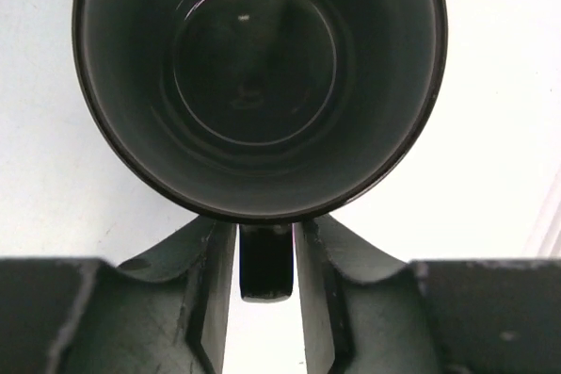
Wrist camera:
- The black mug at (256,73): still ahead of the fingertips after they advance 2 inches in the direction they face? (yes/no)
= no
